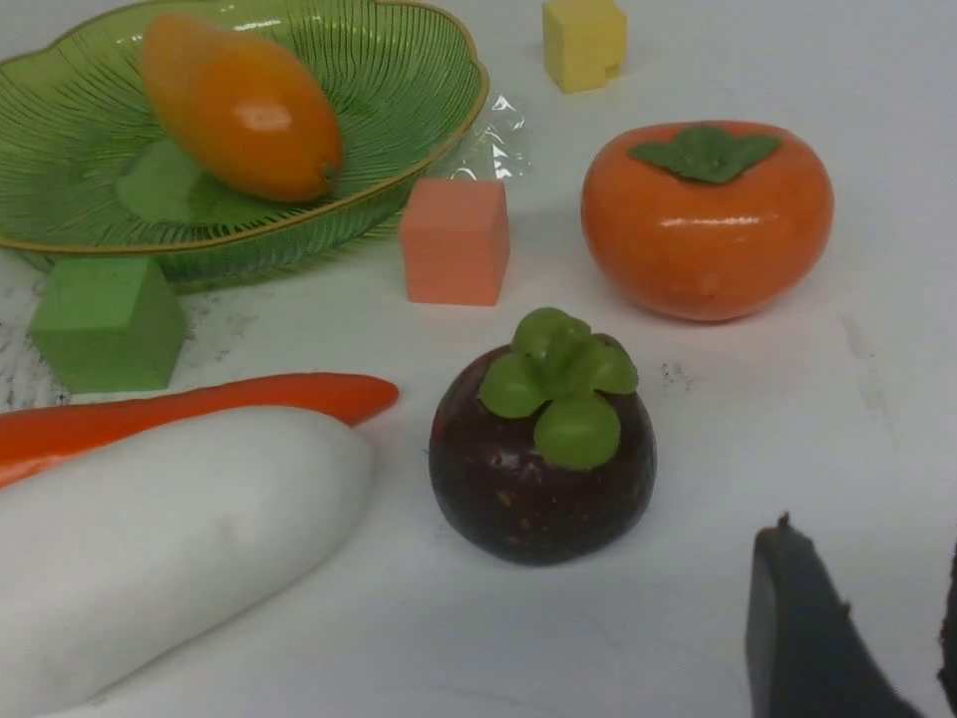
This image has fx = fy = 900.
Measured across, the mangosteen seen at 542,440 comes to 6.4 centimeters.
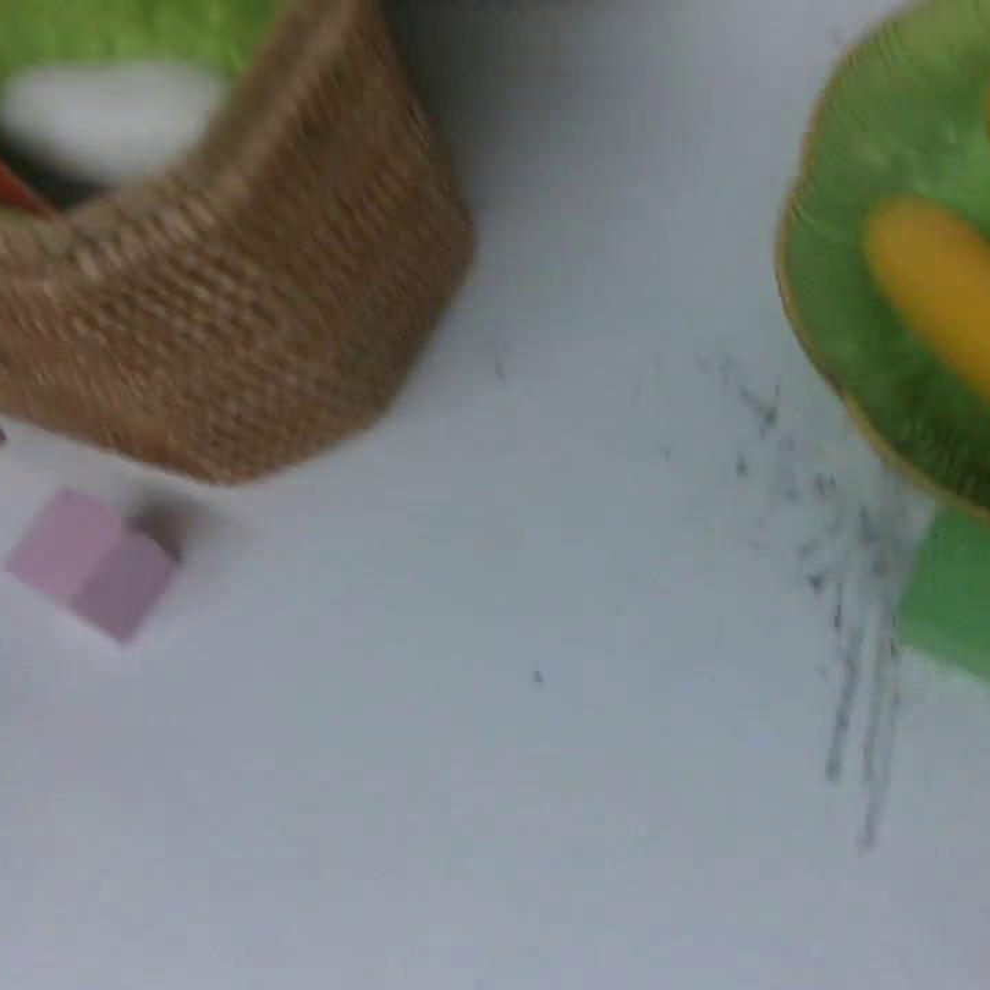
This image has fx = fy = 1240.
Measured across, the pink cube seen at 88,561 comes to 3.4 centimeters.
